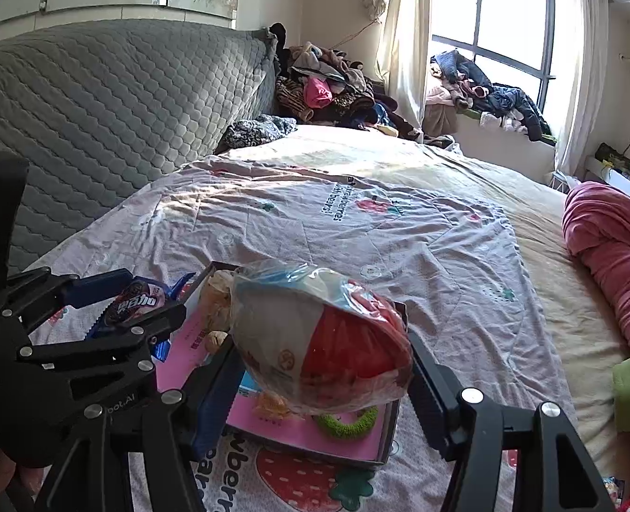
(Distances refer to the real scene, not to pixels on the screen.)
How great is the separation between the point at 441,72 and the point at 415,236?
242.7 centimetres

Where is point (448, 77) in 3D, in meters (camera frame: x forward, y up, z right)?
(2.052, 1.635, 1.195)

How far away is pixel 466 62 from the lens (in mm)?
2121

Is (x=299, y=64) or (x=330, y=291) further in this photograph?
(x=299, y=64)

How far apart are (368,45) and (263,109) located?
1326 millimetres

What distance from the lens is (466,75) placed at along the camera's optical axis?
2084 millimetres

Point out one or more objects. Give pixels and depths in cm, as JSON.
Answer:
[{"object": "plastic-wrapped bowl", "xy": [320, 349], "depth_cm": 8.0}]

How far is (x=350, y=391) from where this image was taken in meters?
0.080

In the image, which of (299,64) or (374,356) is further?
(299,64)

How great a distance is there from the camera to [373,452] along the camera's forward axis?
245 mm

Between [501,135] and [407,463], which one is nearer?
[407,463]

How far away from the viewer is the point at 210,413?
70mm

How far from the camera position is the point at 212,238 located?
530mm

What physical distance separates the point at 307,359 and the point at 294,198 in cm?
62.2

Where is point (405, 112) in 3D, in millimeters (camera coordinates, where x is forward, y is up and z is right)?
(2001, 1136, 707)

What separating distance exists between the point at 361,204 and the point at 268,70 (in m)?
1.209

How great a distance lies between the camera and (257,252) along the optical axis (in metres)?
0.495

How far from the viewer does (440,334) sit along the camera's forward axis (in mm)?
377
